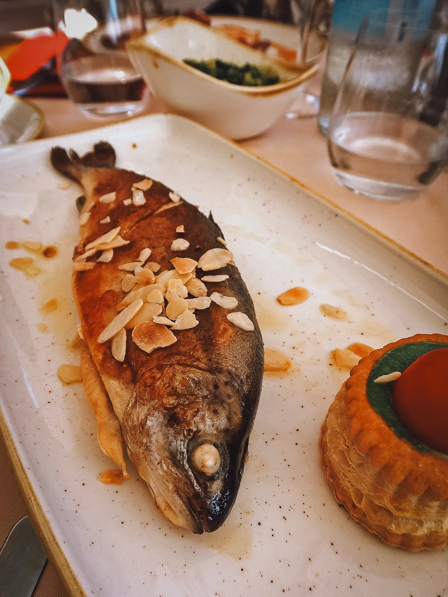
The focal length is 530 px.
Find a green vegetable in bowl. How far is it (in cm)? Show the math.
Pixel: (236, 72)
Edge pixels: (184, 61), (279, 79)
Size in the image = √((279 − 184)² + (79 − 61)²) = 97 px
Actual size ≈ 7.9 cm
Distance from the camera = focal length × actual size / size in the image = 530 × 7.9 / 97 = 43.2 cm
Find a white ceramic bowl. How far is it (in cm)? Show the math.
Pixel: (205, 88)
Edge pixels: (128, 42), (283, 111)
Size in the image = √((283 − 128)² + (111 − 42)²) = 170 px
Actual size ≈ 13.2 cm
Distance from the camera = focal length × actual size / size in the image = 530 × 13.2 / 170 = 41.2 cm
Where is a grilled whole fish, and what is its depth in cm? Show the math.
Pixel: (179, 375)
Edge pixels: (107, 145), (212, 530)
Size in the image = √((212 − 107)² + (530 − 145)²) = 399 px
Actual size ≈ 17.1 cm
Distance from the camera = focal length × actual size / size in the image = 530 × 17.1 / 399 = 22.7 cm
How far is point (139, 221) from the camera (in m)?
0.291
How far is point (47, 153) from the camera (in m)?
0.370
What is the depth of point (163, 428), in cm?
20.0
